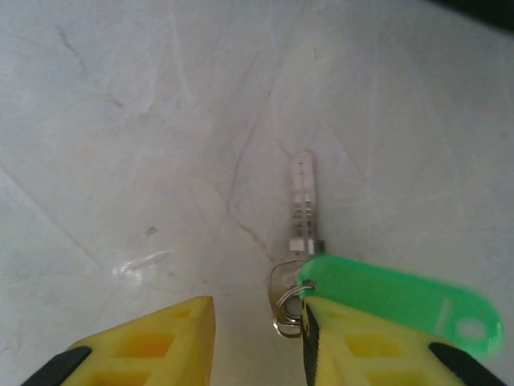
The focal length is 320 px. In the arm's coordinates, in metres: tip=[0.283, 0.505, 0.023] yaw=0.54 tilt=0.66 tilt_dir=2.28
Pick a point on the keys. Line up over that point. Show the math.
Keys: pixel (303, 201)
Where the gripper would land: (260, 310)
Error right in the image ≈ 0.014 m
Error up in the image ≈ 0.033 m
Image right, in the arm's axes = (cos(yaw), sin(yaw)) = (cos(0.54), sin(0.54)) = (0.858, 0.514)
Image up, in the arm's axes = (-sin(yaw), cos(yaw)) = (-0.514, 0.858)
Move = error right × image right + error up × image up = 0.014 × (0.858, 0.514) + 0.033 × (-0.514, 0.858) = (-0.005, 0.036) m
New position = tip + move = (0.283, 0.505) + (-0.005, 0.036) = (0.278, 0.541) m
Length of the move = √((-0.005)² + 0.036²) = 0.036 m
Lined up before moving (within 0.02 m)? 0.036 ≥ 0.02, so no
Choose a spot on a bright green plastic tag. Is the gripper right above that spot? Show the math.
Bright green plastic tag: pixel (393, 296)
Where the gripper would land: (260, 310)
Error right in the image ≈ 0.039 m
Error up in the image ≈ 0.005 m
Image right, in the arm's axes = (cos(yaw), sin(yaw)) = (cos(0.54), sin(0.54)) = (0.858, 0.514)
Image up, in the arm's axes = (-sin(yaw), cos(yaw)) = (-0.514, 0.858)
Move = error right × image right + error up × image up = 0.039 × (0.858, 0.514) + 0.005 × (-0.514, 0.858) = (0.031, 0.024) m
New position = tip + move = (0.283, 0.505) + (0.031, 0.024) = (0.314, 0.529) m
Length of the move = √(0.031² + 0.024²) = 0.039 m
Lined up (within 0.02 m)? 0.039 ≥ 0.02, so no
